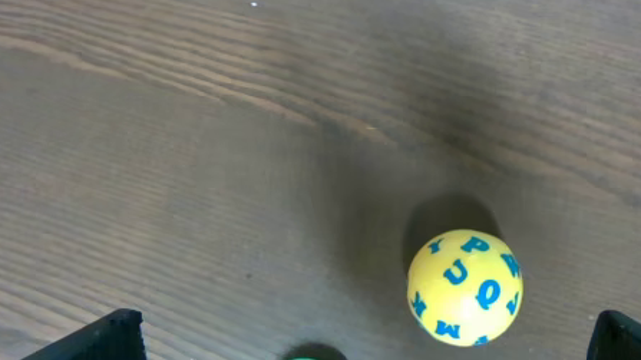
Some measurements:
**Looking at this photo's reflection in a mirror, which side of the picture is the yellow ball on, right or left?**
left

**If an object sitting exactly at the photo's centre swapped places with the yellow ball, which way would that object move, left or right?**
right

